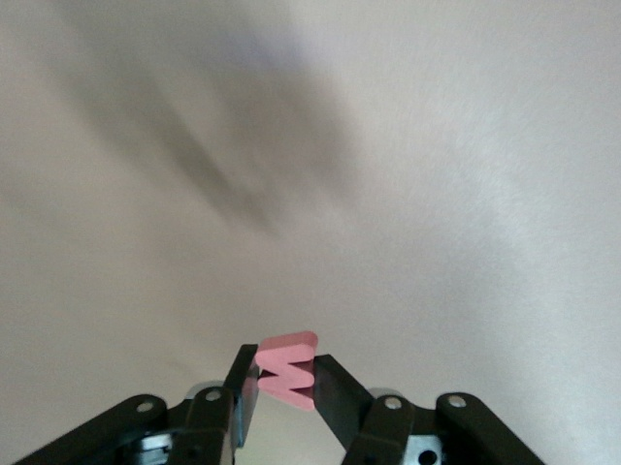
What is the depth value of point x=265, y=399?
12.8 inches

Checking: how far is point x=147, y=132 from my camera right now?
8.2 inches

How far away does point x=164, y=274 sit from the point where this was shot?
10.3 inches

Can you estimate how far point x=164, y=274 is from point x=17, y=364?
7.5 inches

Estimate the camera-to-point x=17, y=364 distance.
12.9 inches

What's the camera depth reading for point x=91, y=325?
11.6 inches

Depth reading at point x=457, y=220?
8.7 inches

